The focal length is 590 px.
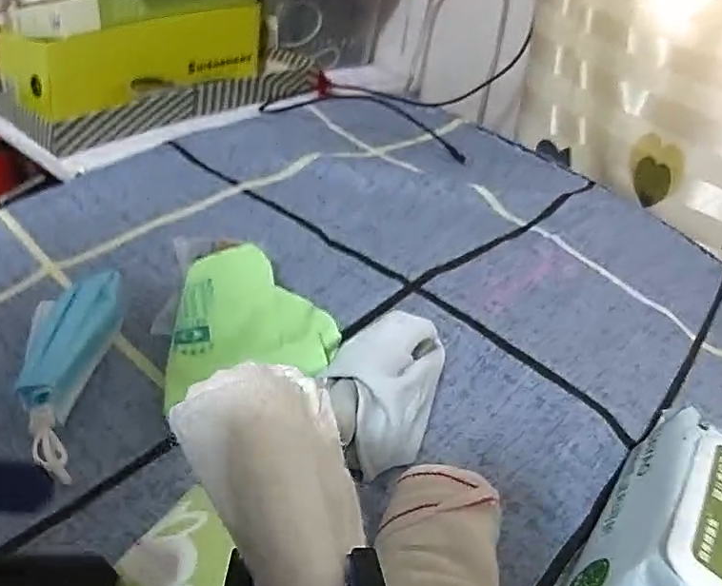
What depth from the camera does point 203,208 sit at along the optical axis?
412mm

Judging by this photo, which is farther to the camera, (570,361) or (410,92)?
(410,92)

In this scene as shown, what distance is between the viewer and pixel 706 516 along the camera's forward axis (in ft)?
0.582

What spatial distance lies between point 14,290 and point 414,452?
257 millimetres

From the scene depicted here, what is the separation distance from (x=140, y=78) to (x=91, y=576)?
1.820 ft

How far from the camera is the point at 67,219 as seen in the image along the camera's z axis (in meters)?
0.384

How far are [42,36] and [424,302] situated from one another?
0.459 meters

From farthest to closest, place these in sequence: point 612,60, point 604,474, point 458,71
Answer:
point 458,71 → point 612,60 → point 604,474

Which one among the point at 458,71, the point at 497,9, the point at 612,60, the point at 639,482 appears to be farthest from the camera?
the point at 458,71

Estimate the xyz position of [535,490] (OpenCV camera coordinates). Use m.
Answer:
(0.084, 0.089, 0.256)

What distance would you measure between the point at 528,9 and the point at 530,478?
0.603 metres

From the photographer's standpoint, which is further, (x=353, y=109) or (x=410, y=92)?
(x=410, y=92)

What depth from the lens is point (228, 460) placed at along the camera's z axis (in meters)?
0.094

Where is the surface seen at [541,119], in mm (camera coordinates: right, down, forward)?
(192, -191, 589)

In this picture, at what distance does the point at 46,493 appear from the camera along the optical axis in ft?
0.560

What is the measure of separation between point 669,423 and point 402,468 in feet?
0.434

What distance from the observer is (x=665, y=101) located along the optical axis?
1.680 ft

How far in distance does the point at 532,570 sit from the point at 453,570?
2.68 inches

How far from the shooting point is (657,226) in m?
0.515

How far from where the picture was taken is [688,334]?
391mm

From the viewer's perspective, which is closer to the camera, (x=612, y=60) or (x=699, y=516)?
(x=699, y=516)

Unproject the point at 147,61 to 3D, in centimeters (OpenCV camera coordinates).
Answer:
(-21.4, -25.4, 55.8)

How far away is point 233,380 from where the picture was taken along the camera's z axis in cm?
10.0
